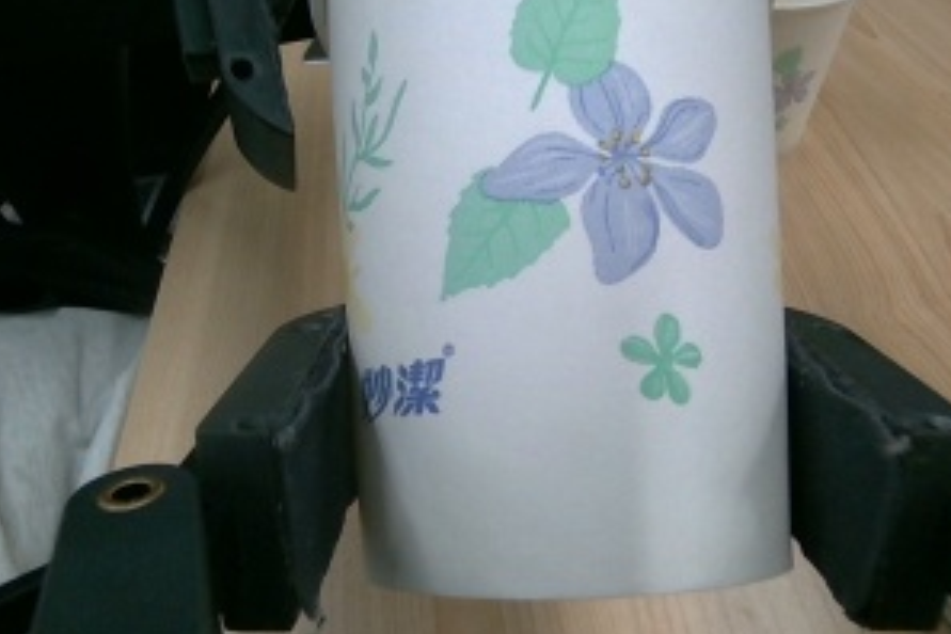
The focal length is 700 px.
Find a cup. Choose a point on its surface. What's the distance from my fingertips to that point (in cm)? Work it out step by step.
Where the fingertips would meet: at (553, 360), depth: about 11.2 cm
Cup: at (558, 257), depth: about 7.0 cm
Ahead = object depth - fingertip depth = 7.0 - 11.2 = -4.2 cm
Right of the fingertips: about -0.3 cm
Down from the fingertips: about -1.3 cm
Total distance = sqrt(ahead^2 + right^2 + down^2) = sqrt((-4.2)^2 + (-0.3)^2 + (-1.3)^2) = 4.4 cm
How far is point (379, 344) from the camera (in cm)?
7.8
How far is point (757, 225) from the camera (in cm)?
7.7
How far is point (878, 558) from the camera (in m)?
0.069
